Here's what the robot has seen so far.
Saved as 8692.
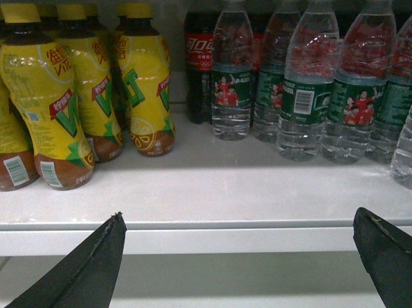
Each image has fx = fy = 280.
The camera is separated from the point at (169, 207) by 0.321 meters.
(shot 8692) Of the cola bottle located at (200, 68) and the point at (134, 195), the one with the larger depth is the cola bottle located at (200, 68).
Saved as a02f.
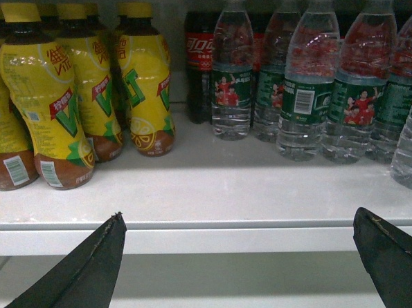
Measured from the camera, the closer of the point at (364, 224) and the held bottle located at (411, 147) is the point at (364, 224).
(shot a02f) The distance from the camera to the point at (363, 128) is 0.363 meters.
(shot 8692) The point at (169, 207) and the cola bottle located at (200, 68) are 0.256 meters apart.
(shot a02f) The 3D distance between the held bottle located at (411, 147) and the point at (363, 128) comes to 0.059 meters.
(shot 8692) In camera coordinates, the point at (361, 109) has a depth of 0.350 meters.
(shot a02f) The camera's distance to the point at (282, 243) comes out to 0.299 meters.
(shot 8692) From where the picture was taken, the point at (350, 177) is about 0.369 meters away.
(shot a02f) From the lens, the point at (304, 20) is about 0.338 meters away.
